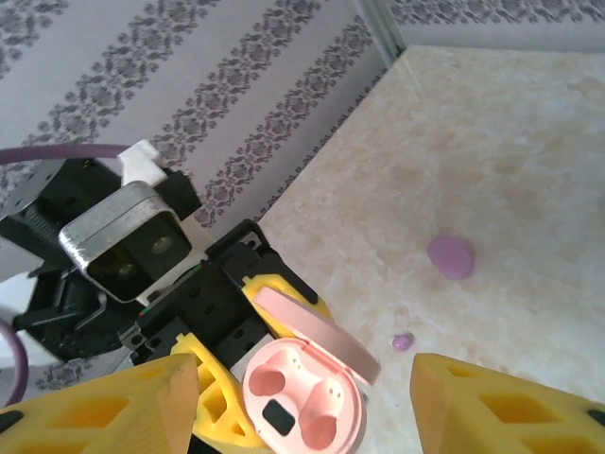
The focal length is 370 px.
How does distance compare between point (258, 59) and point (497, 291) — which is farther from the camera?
point (258, 59)

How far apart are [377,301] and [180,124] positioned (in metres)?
0.46

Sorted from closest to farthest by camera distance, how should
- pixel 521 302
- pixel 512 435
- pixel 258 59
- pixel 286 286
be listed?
pixel 512 435 → pixel 286 286 → pixel 521 302 → pixel 258 59

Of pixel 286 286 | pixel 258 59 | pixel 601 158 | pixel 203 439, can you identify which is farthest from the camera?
pixel 258 59

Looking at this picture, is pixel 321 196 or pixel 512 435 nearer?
pixel 512 435

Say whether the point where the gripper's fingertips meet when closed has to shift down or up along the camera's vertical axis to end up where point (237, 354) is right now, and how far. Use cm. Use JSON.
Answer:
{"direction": "down", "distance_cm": 3.8}

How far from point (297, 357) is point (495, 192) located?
0.43 meters

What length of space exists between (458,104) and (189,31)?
0.46m

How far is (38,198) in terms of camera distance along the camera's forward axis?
20.6cm

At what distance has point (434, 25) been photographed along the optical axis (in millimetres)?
689

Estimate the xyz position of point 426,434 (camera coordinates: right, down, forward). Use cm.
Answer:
(2.8, 4.6, 8.4)

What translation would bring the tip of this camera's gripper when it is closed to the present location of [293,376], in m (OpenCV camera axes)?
(-0.004, 0.025, 0.061)

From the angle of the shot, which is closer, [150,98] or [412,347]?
[412,347]

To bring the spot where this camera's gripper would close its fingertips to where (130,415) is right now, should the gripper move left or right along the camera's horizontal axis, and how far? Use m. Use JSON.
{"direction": "left", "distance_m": 0.030}

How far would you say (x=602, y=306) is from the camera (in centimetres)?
35.5

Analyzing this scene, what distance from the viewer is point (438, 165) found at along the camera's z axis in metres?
0.56

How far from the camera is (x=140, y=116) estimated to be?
2.044 ft

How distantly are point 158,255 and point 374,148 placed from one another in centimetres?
55.7

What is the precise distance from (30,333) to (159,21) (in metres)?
0.52

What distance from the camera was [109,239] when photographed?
0.476 ft

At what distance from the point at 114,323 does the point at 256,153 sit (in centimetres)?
55.1

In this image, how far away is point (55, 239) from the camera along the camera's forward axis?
8.52 inches

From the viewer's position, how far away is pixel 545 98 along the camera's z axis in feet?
1.68

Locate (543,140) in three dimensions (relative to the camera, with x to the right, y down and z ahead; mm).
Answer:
(314, -118, 480)

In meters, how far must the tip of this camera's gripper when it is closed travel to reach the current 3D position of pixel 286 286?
0.09

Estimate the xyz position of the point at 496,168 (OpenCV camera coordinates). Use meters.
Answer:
(0.262, -0.084, 0.499)

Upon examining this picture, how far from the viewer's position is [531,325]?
14.99 inches
